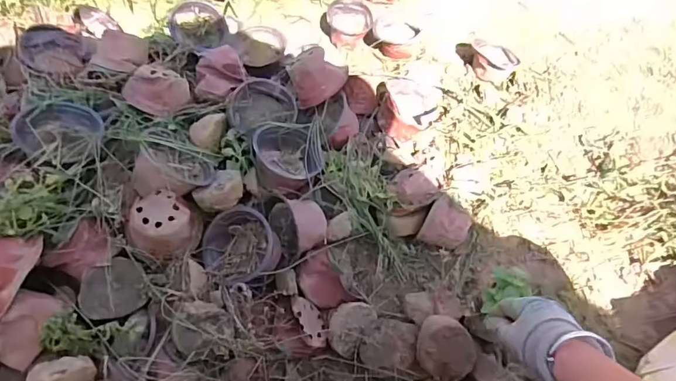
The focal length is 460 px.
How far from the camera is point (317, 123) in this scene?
2.370 feet

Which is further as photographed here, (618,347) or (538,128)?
(538,128)

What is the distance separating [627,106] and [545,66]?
178mm

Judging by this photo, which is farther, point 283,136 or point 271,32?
point 271,32

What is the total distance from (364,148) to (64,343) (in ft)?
1.597

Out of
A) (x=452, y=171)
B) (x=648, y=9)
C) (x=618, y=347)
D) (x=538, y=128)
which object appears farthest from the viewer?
(x=648, y=9)

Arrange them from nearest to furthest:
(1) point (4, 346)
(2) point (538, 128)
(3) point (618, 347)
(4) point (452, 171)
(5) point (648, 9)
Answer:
(1) point (4, 346) < (3) point (618, 347) < (4) point (452, 171) < (2) point (538, 128) < (5) point (648, 9)

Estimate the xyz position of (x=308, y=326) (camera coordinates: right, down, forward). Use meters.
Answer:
(-0.041, 0.189, 0.643)

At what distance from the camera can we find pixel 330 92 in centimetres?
74.4

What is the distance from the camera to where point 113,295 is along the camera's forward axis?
1.896ft

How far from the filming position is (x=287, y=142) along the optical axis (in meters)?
0.739

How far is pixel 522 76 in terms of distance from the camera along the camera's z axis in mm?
960

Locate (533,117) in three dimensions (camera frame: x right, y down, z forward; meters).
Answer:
(0.377, -0.141, 0.897)

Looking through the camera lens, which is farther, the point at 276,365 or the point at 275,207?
the point at 275,207

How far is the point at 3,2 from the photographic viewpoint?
1.087 m

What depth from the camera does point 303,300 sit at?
66.3 cm

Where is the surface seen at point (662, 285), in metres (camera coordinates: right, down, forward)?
(0.498, 0.146, 0.713)

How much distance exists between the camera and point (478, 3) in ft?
3.668

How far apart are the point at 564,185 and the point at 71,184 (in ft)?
2.511

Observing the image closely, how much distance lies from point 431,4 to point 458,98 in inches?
12.77

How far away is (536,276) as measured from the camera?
0.729 meters

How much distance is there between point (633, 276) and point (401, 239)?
36.7cm

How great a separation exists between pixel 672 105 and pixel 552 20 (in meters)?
0.316
